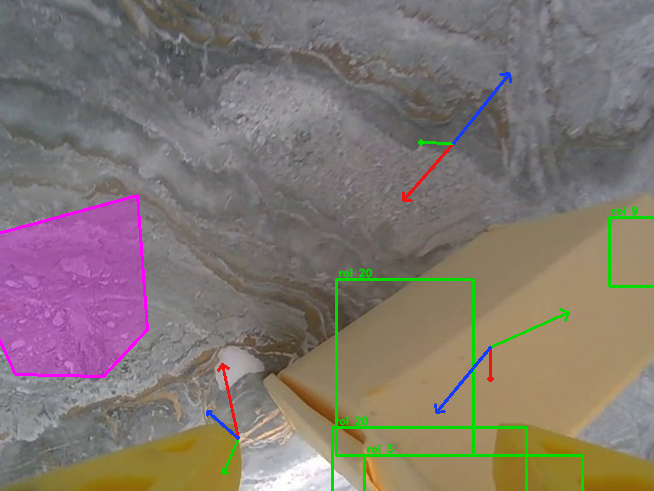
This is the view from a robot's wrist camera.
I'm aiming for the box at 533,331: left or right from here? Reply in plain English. Right, judging by the image.
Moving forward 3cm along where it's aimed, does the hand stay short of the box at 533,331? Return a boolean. True
